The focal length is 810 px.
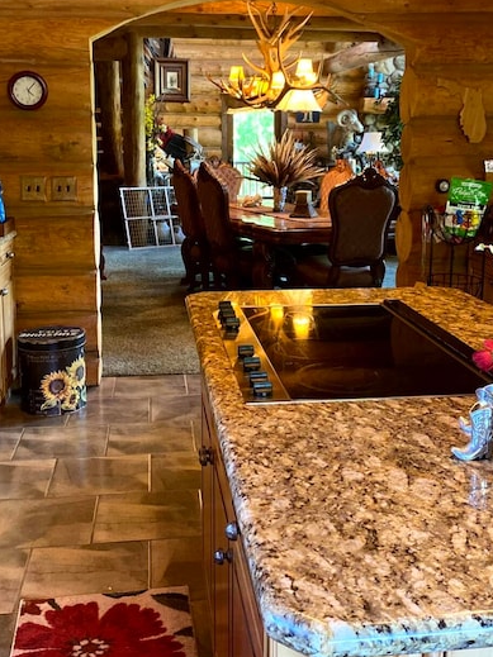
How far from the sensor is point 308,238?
5520 mm

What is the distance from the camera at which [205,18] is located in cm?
807

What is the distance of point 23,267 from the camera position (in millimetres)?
4478

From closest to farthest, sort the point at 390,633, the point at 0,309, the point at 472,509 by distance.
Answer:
the point at 390,633, the point at 472,509, the point at 0,309

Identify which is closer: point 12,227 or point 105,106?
point 12,227

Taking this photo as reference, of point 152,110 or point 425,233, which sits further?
point 152,110

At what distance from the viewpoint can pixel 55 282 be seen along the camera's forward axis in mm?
4522

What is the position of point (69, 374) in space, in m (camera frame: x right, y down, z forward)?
(-0.93, 0.24, 4.26)

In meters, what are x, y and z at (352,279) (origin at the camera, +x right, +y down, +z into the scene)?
(0.72, -0.33, 5.39)

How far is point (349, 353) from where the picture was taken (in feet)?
6.71

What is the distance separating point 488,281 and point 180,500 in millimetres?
2305

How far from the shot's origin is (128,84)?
10041mm

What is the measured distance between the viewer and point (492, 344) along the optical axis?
1475 mm

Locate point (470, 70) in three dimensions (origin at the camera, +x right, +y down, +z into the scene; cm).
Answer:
(129, -149, 454)

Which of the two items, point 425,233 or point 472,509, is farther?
point 425,233

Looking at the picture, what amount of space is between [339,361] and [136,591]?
3.93 feet

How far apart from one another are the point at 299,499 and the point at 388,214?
4.09 meters

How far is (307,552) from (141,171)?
981 cm

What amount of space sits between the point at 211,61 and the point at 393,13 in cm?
748

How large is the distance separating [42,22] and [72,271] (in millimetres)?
1346

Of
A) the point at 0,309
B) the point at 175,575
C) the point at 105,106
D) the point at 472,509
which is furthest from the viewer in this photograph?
the point at 105,106

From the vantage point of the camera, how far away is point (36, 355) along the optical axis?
4.17 metres

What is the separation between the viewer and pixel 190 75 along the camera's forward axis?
1156 centimetres
